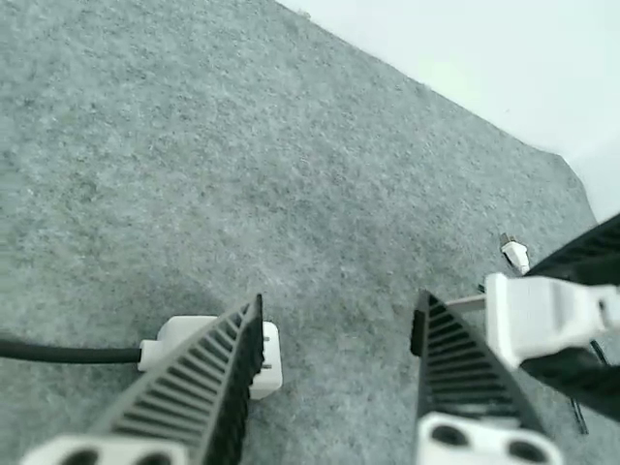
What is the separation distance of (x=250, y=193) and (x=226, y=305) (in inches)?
2.30

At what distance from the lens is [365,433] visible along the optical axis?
18.7 centimetres

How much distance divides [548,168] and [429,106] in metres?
0.146

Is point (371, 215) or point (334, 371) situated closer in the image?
point (334, 371)

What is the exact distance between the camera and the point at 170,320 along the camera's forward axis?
15.7 centimetres

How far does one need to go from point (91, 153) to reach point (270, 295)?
0.311ft

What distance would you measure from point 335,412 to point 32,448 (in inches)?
4.30

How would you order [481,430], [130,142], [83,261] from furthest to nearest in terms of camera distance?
[130,142]
[83,261]
[481,430]

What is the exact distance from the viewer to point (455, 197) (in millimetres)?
300

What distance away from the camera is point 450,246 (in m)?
0.272

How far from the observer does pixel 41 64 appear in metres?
0.186

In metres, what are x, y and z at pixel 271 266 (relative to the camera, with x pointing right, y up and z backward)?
(-0.016, -0.015, -0.199)

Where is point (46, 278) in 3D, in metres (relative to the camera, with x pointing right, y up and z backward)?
(-0.090, -0.015, -0.151)

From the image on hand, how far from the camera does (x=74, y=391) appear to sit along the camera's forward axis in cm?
14.1

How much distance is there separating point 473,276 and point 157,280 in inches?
7.46

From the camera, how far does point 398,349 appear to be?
0.215 m

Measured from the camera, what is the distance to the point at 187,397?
87 millimetres

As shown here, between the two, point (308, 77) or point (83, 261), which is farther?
point (308, 77)

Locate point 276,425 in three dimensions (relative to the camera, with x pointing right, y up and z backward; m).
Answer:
(-0.012, -0.074, -0.169)

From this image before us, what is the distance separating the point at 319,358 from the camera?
0.626 feet

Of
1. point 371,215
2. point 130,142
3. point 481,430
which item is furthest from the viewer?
point 371,215

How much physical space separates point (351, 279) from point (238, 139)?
3.56 inches

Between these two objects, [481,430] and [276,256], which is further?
[276,256]
